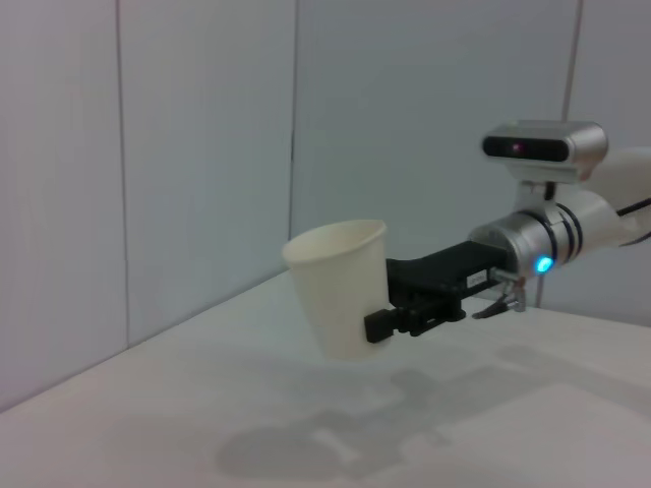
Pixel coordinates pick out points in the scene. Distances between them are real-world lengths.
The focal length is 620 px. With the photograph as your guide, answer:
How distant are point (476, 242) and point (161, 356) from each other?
360 mm

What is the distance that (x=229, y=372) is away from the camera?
0.637 meters

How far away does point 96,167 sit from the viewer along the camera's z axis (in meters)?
0.595

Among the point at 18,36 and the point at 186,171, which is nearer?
the point at 18,36

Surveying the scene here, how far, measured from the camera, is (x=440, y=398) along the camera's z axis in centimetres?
61.4

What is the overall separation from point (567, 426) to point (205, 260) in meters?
0.453

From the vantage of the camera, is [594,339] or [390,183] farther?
[390,183]

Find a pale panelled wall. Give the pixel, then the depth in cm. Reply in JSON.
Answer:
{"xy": [204, 153], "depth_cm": 75.4}

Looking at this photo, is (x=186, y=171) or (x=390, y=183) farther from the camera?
(x=390, y=183)

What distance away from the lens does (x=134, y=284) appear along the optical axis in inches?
26.38

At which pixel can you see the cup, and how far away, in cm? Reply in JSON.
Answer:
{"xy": [336, 286], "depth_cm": 42.0}

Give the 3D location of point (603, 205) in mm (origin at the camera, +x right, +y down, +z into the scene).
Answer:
(222, -32, 488)

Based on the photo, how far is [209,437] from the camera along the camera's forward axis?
20.44 inches

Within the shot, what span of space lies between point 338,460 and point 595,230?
27.2 cm

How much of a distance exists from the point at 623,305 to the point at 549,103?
29.5 centimetres

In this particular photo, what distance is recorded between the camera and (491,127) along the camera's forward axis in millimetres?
865

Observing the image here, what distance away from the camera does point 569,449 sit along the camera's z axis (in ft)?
1.765

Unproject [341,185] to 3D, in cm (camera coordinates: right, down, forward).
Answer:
(3.5, -9.5, 95.6)

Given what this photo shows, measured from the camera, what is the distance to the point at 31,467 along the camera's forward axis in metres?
0.467
